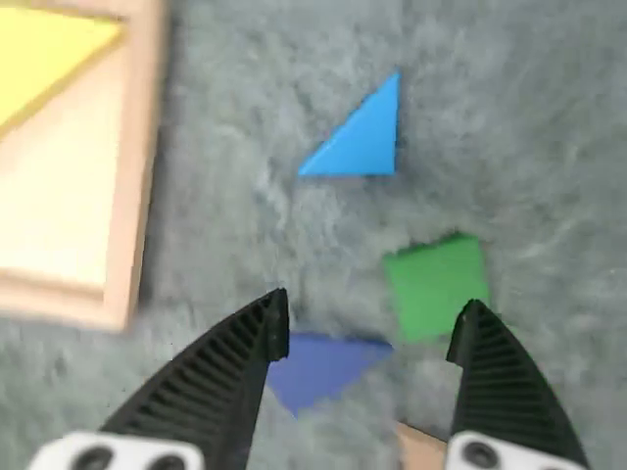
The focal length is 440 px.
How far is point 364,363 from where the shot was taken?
0.603 feet

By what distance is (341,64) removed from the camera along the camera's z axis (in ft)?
0.511

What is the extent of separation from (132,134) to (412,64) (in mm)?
103

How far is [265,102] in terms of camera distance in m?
0.159

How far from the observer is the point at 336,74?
0.157m

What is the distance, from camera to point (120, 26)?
5.86 inches

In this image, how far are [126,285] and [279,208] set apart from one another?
0.067 meters

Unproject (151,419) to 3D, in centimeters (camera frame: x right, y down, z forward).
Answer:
(-3.1, 3.3, 8.0)

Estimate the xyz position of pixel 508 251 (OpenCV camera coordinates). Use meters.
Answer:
(0.073, 0.006, 0.174)

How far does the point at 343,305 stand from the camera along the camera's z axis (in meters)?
0.179

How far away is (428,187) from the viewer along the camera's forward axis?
167 millimetres

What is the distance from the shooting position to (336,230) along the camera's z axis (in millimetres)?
171

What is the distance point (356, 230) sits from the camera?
0.171 m

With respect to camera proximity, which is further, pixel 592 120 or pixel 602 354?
pixel 602 354

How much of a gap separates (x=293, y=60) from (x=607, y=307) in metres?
0.157

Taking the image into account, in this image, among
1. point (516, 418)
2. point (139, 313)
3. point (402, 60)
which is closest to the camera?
point (516, 418)

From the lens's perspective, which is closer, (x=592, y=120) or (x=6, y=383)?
(x=592, y=120)

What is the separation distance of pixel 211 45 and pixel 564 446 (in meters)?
0.151

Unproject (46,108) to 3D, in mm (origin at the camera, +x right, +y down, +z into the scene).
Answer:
(-99, -45, 158)

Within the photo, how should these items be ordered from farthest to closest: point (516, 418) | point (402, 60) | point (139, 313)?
point (139, 313), point (402, 60), point (516, 418)

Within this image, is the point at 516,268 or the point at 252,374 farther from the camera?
the point at 516,268

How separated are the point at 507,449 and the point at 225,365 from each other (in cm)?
5.7

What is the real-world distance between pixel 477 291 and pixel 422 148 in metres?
0.058
